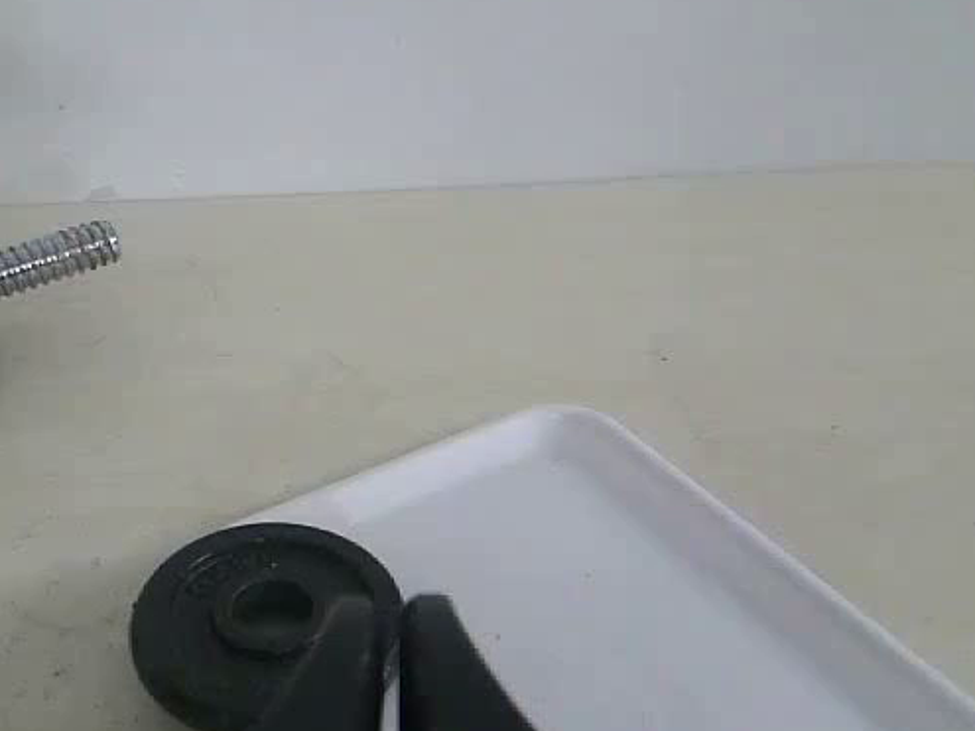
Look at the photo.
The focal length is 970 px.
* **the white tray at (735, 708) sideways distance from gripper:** right: 11 centimeters
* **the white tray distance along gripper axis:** 16 centimeters
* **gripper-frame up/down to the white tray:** down: 13 centimeters
